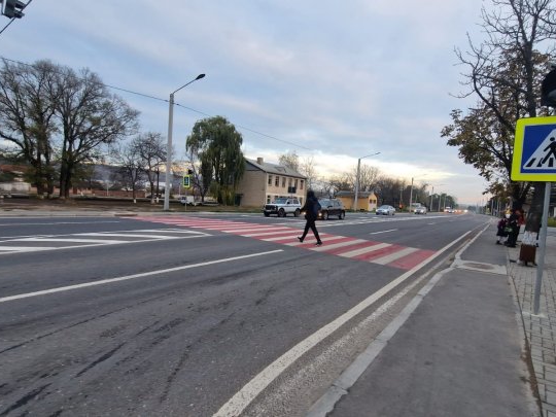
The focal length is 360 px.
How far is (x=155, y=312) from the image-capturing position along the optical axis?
15.5 ft

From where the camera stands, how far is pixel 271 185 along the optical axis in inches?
2255

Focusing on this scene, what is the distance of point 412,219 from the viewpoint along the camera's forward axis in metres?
35.1

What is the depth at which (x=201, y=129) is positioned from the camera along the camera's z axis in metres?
48.2

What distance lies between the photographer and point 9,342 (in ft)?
12.3

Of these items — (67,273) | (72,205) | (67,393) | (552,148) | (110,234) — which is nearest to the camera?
(67,393)

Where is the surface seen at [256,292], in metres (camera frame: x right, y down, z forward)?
(-0.32, 1.36, 5.80)

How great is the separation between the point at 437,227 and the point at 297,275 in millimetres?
21589

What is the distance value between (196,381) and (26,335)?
81.8 inches

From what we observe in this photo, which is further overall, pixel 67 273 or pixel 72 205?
pixel 72 205

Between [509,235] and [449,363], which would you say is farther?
[509,235]

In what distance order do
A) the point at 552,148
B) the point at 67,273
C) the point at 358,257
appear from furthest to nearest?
the point at 358,257
the point at 67,273
the point at 552,148

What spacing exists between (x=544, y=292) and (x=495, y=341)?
10.7 feet

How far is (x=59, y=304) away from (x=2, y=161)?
1652 inches

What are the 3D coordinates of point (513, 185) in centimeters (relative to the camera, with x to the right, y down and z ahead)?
(1261, -121, 1809)

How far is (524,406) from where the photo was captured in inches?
107

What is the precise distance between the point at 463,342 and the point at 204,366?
9.51ft

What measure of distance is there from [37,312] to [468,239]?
18.0 m

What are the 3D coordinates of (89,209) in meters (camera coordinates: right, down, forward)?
(-13.31, 0.08, 26.66)

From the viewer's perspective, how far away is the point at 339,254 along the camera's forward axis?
10.0 metres

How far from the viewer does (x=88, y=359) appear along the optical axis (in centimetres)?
343

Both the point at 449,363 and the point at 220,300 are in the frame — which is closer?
the point at 449,363

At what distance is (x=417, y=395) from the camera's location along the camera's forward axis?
2.87 metres
